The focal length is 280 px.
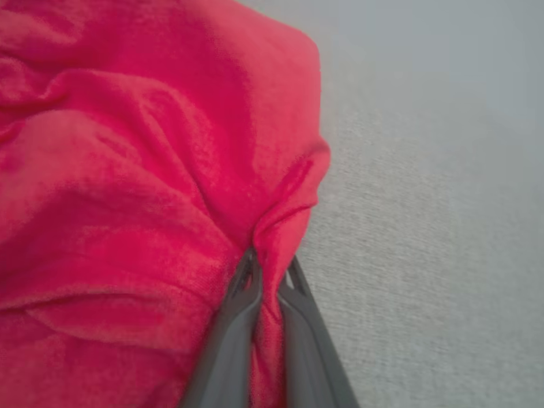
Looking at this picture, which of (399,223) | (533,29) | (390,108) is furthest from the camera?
(533,29)

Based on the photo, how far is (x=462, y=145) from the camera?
24.4 cm

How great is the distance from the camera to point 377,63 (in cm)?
29.2

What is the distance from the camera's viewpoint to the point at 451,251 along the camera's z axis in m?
0.16

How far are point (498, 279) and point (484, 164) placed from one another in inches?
4.49

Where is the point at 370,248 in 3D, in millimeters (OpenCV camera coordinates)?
(51, 23, 148)

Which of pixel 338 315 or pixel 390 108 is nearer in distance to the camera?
pixel 338 315

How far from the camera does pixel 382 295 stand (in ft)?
0.44

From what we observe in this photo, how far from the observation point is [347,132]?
204 millimetres

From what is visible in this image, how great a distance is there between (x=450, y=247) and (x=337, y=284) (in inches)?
3.22

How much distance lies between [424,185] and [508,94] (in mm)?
581

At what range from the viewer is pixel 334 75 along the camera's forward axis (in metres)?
0.25

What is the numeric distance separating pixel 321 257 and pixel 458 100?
27.1cm

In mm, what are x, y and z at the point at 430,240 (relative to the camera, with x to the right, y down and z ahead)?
(90, 21, 164)

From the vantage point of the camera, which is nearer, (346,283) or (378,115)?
(346,283)

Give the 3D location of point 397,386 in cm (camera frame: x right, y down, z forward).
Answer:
(5.0, 7.3, 10.9)

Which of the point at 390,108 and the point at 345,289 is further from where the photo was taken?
the point at 390,108

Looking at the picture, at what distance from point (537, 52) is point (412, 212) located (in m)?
0.58

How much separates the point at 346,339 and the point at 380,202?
8.5cm

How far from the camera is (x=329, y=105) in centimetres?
22.0

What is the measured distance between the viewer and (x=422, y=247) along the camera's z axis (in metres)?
0.16

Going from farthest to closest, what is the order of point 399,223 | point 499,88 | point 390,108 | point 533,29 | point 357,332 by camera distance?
point 499,88 > point 533,29 > point 390,108 > point 399,223 > point 357,332

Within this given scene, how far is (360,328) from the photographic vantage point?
0.12 metres
